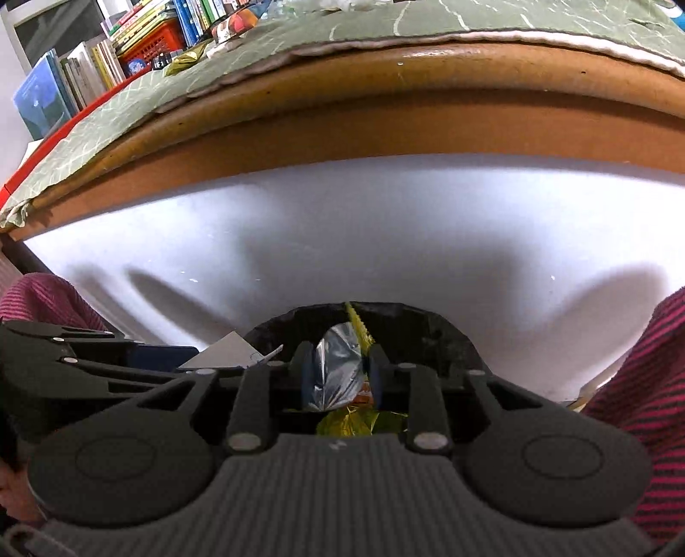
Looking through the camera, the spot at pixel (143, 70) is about 591 mm away.
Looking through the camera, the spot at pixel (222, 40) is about 263 mm away.
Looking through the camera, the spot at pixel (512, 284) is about 269 mm away.
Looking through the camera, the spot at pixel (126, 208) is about 305 mm away.
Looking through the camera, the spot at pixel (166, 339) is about 697 mm away.
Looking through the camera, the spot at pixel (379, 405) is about 87 mm away.
